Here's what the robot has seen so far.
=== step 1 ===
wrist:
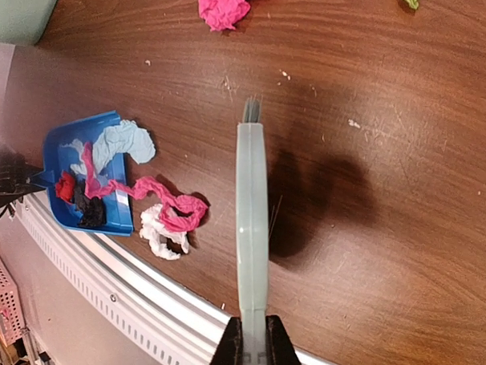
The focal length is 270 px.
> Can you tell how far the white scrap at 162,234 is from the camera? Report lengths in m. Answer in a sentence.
Seen from the camera, the white scrap at 162,234 lies at a depth of 0.232 m.
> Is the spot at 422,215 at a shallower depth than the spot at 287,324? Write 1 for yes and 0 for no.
1
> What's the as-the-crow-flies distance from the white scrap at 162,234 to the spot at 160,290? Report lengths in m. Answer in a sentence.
The estimated distance from the spot at 160,290 to the white scrap at 162,234 is 0.072 m.
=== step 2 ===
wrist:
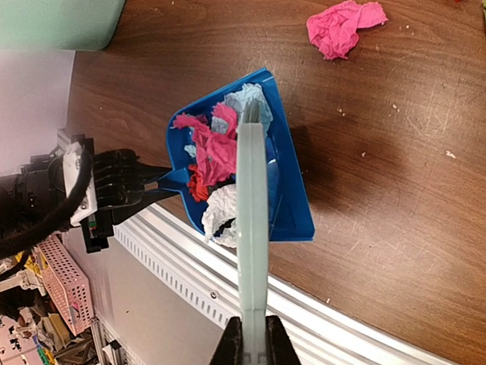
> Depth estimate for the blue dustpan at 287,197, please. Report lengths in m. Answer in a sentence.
The distance between the lens and the blue dustpan at 287,197 is 0.200 m.
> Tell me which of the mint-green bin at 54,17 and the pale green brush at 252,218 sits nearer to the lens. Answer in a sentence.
Between the mint-green bin at 54,17 and the pale green brush at 252,218, the one more in the foreground is the pale green brush.
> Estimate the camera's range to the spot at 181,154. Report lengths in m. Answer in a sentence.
Measured from the camera, the spot at 181,154 is 0.243 m away.
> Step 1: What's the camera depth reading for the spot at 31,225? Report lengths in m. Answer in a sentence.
Judging by eye, the spot at 31,225 is 0.395 m from the camera.
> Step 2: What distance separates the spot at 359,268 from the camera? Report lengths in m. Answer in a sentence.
Judging by eye, the spot at 359,268 is 0.233 m from the camera.
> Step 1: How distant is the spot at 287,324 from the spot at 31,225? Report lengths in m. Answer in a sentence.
The distance of the spot at 31,225 from the spot at 287,324 is about 0.471 m.
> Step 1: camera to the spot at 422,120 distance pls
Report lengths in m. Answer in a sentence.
The distance between the lens and the spot at 422,120 is 0.148 m.
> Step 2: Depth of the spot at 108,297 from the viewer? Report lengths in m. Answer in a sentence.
From where the picture was taken, the spot at 108,297 is about 0.570 m away.
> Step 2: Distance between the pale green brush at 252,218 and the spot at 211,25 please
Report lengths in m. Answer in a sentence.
The spot at 211,25 lies at a distance from the pale green brush at 252,218 of about 0.289 m.
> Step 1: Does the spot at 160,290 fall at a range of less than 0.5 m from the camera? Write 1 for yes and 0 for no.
1
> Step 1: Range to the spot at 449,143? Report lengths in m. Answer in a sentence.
The distance between the camera and the spot at 449,143 comes out to 0.141 m.
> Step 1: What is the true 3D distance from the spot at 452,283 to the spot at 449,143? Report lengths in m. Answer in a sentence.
Measured in 3D, the distance from the spot at 452,283 to the spot at 449,143 is 0.098 m.
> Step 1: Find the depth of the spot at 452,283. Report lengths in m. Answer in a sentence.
Along the camera's viewing axis, the spot at 452,283 is 0.144 m out.
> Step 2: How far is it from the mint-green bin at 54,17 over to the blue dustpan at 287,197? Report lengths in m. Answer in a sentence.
From the mint-green bin at 54,17 to the blue dustpan at 287,197 it is 0.434 m.
